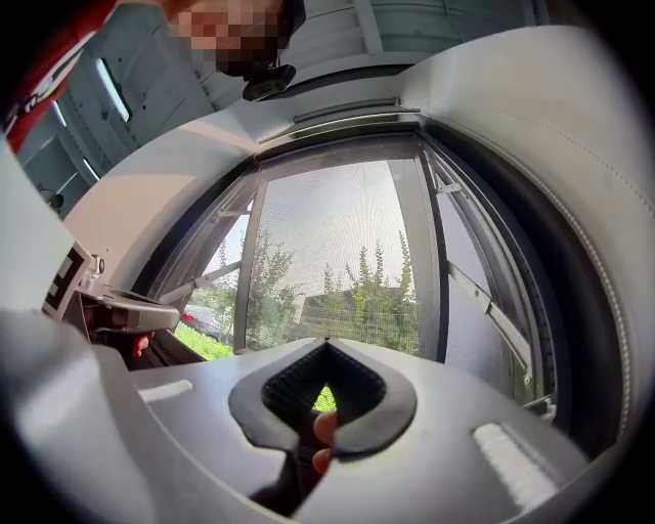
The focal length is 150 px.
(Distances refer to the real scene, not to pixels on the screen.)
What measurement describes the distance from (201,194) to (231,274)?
0.301m

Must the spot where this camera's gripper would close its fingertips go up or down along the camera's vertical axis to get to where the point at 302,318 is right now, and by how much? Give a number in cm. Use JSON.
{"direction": "down", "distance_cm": 13.3}

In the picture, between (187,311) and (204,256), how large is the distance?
18.3 centimetres

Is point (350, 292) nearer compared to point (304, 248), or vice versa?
point (350, 292)

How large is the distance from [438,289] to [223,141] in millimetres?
881

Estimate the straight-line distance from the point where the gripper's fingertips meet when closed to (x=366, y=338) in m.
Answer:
0.378

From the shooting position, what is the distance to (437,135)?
31.5cm

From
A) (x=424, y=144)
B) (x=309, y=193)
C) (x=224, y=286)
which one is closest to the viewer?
(x=424, y=144)

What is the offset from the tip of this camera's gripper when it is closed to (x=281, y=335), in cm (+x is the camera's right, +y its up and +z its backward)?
(-14.9, -20.0, -39.6)

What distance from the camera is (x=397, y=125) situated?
41.9cm

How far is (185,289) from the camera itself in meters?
0.359

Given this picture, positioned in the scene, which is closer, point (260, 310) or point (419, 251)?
point (419, 251)

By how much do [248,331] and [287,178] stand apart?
66.5 cm

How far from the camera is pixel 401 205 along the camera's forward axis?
0.465 m

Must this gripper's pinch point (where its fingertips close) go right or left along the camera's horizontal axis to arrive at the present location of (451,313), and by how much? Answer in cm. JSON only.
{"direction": "right", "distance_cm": 31.3}

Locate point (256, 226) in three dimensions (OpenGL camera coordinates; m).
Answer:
(-0.294, 0.150, -0.611)

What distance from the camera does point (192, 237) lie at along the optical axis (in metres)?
0.361

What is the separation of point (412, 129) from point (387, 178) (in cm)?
21.0

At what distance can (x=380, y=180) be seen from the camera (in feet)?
1.654

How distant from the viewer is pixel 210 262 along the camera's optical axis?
0.452 metres

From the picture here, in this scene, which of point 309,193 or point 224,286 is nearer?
point 224,286

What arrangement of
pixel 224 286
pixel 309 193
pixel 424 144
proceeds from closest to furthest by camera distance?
pixel 424 144 < pixel 224 286 < pixel 309 193

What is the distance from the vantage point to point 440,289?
1.133 ft

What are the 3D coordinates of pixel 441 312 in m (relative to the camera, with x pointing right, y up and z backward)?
(0.291, -0.127, -0.332)

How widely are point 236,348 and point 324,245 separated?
519mm

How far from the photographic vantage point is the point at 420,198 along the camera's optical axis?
45.1 centimetres

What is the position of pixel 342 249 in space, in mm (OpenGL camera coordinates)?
(51, 43, -498)
